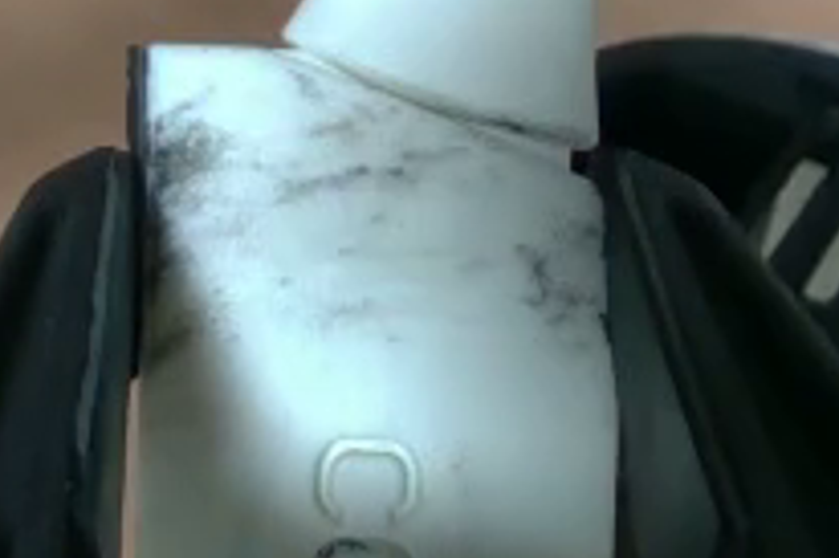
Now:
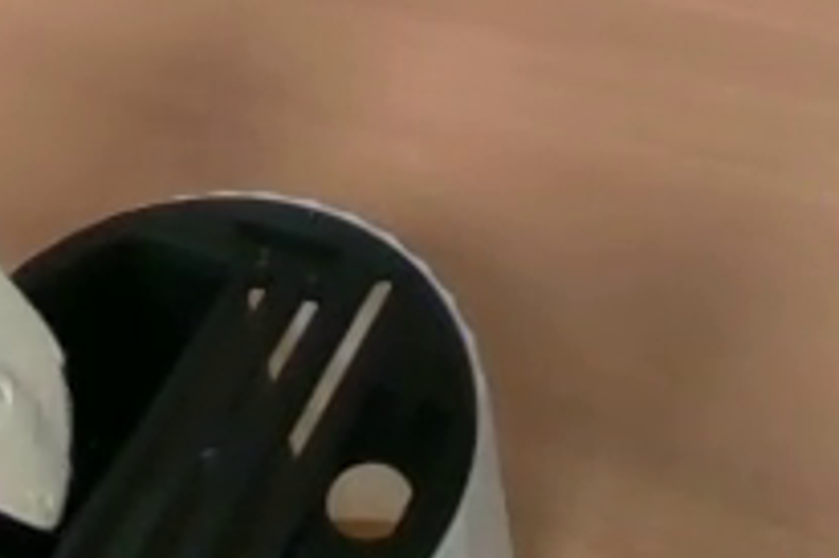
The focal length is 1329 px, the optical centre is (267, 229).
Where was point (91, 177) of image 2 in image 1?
hidden
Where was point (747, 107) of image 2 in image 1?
out of view
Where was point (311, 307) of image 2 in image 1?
out of view
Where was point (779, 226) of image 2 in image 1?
out of view
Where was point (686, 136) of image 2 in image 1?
out of view
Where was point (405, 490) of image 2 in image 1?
out of view
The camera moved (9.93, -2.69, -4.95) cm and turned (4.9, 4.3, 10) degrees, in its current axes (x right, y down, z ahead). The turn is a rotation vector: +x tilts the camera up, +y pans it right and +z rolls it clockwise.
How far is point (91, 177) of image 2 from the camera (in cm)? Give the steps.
In image 1: hidden, so can't triangulate
Depth by eye ≈ 70.6 cm
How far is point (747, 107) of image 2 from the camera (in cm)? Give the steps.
In image 1: out of view, so can't triangulate
Depth by eye ≈ 64.2 cm
